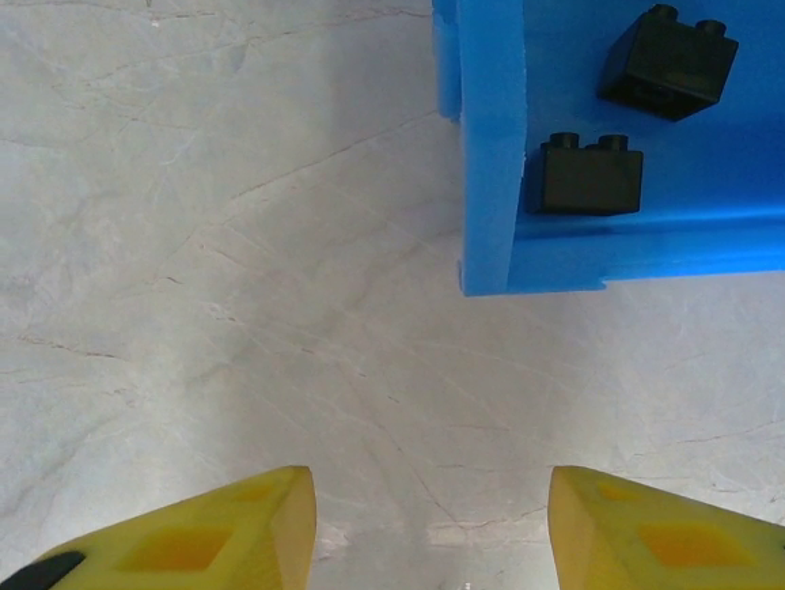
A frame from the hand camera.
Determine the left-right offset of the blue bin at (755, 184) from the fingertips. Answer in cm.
Looks like 12.3 cm right.

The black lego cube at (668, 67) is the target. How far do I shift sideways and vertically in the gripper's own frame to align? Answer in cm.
You'd move 7.5 cm right and 6.4 cm up.

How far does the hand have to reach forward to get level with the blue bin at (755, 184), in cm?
12.7 cm.

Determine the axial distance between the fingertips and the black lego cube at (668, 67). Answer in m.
0.111 m in the pointing direction.

